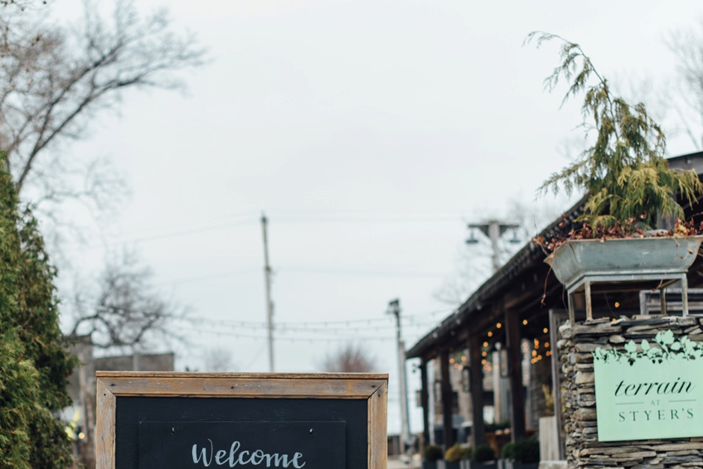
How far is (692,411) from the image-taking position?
742cm

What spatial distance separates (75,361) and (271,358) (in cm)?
2840

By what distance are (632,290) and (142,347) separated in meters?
26.1

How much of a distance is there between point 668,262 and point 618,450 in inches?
52.3

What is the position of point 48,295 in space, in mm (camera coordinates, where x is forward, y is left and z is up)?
(10566, 2997, -598)

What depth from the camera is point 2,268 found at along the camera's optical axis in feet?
29.3

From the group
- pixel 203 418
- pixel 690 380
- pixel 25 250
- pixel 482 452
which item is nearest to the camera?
pixel 203 418

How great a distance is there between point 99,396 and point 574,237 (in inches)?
145

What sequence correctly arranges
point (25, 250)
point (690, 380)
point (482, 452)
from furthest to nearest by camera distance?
1. point (482, 452)
2. point (25, 250)
3. point (690, 380)

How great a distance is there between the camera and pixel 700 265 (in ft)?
48.8

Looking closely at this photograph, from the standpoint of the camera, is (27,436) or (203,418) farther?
(27,436)

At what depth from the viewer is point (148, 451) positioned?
564cm

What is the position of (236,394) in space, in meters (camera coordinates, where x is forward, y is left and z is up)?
(5.72, 0.61, -0.85)

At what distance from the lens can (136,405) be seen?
5.68 meters

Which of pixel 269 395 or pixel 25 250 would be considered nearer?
pixel 269 395

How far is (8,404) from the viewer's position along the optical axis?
858 centimetres

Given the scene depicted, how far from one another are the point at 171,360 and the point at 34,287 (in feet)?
111

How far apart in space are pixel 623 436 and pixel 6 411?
15.3 ft

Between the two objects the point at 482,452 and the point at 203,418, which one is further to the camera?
the point at 482,452

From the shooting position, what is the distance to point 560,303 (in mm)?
16790

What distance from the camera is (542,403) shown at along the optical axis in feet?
83.6

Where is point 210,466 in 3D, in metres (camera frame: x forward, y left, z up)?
(5.66, 0.74, -1.23)

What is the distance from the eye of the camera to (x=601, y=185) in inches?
322
